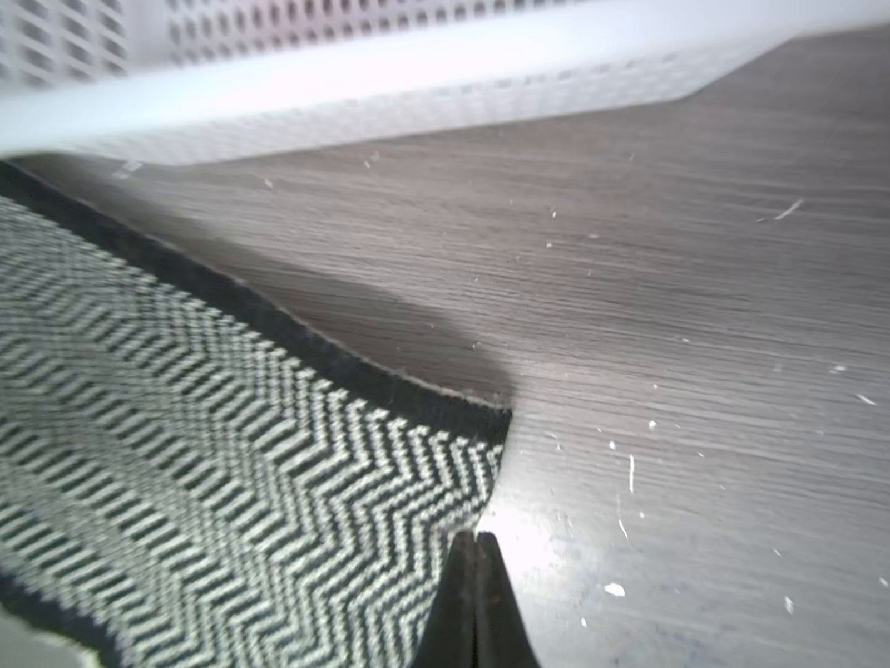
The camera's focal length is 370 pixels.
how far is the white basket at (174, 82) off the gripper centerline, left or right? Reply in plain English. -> For the fingers to line up with the white basket at (174, 82), the hand should shift 8.2 centimetres left.
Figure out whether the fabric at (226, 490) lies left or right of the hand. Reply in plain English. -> To reach the fabric at (226, 490), the hand has to go left.
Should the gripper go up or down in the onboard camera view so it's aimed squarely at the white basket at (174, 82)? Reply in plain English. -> To line up on the white basket at (174, 82), the camera view shows the gripper should go up.
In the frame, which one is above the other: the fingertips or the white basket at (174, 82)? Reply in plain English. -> In the frame, the white basket at (174, 82) is above the fingertips.
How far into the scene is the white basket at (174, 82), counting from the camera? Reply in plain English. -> Relative to the camera, the white basket at (174, 82) sits at a depth of 9.6 centimetres.
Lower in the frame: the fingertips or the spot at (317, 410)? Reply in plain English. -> In the frame, the fingertips appear lower than the spot at (317, 410).
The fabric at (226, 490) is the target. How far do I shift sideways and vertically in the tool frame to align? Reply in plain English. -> Aligning the claw with the fabric at (226, 490) in the gripper's own frame takes 14.2 centimetres left and 7.1 centimetres down.
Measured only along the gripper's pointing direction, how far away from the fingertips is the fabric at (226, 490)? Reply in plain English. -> The axial distance from the jaws to the fabric at (226, 490) is 8.1 centimetres.
